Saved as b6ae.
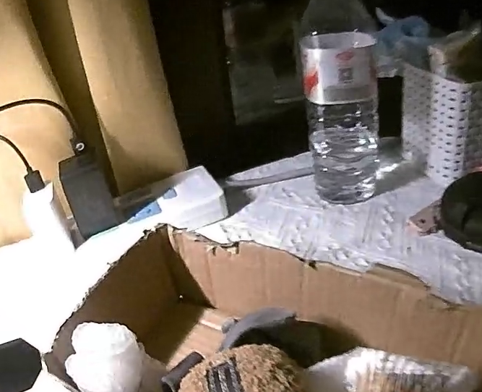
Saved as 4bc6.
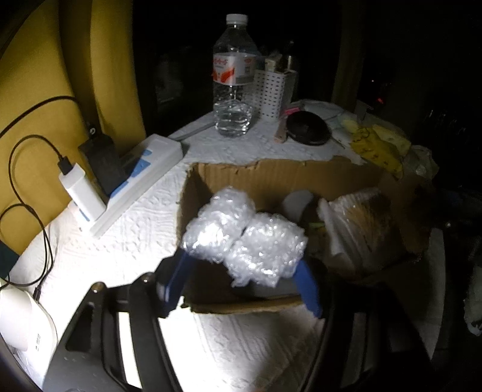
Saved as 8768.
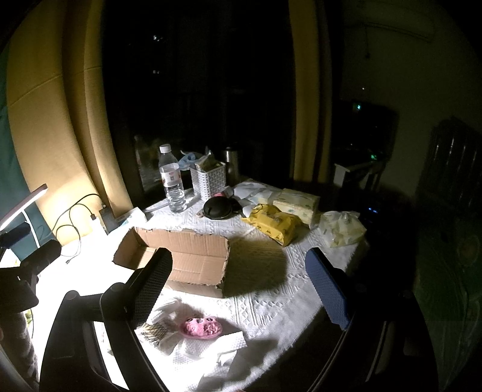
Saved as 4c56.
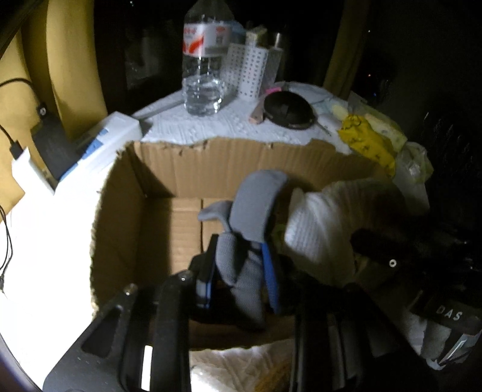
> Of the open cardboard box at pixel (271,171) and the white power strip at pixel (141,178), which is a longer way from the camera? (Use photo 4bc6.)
The white power strip.
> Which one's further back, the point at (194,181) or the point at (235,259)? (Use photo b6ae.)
The point at (194,181).
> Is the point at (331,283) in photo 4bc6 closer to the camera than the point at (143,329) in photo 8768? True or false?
True.
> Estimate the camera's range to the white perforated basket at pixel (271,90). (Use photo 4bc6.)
341mm.
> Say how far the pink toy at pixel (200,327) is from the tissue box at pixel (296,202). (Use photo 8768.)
403mm.
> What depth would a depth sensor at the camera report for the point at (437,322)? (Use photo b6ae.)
211mm.
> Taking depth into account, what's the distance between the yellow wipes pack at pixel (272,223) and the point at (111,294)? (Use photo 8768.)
440mm.
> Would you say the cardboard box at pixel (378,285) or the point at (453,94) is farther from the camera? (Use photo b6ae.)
The point at (453,94).
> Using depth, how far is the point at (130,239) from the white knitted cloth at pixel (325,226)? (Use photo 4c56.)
153mm.
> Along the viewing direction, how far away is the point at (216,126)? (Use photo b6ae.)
505mm.
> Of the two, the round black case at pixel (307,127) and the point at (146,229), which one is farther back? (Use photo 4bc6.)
The round black case at pixel (307,127).
